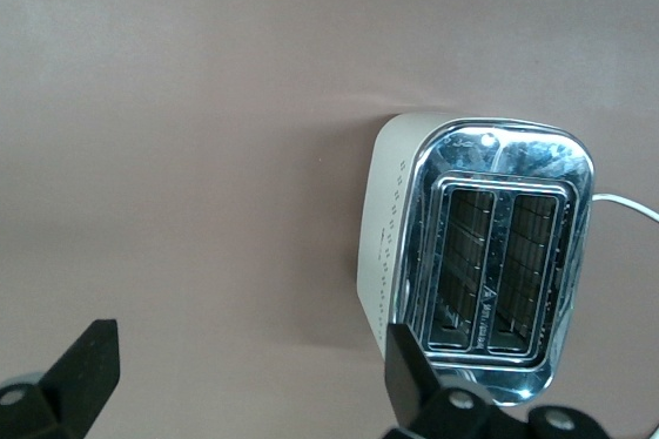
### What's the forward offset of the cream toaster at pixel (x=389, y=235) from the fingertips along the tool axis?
0.239 m.

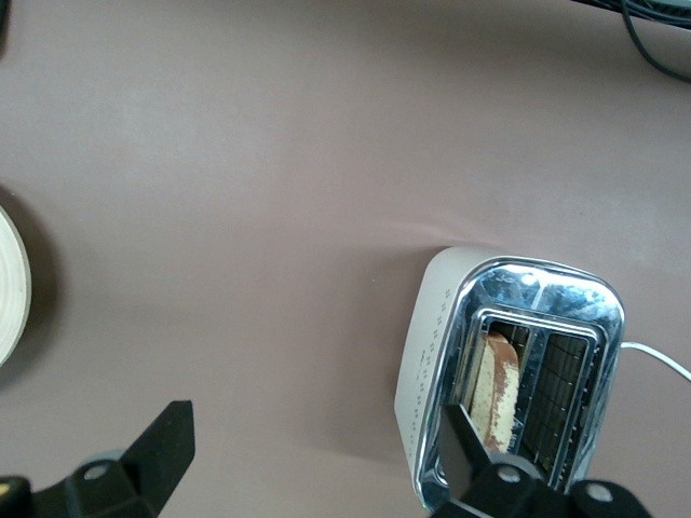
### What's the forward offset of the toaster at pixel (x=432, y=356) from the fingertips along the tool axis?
0.215 m.

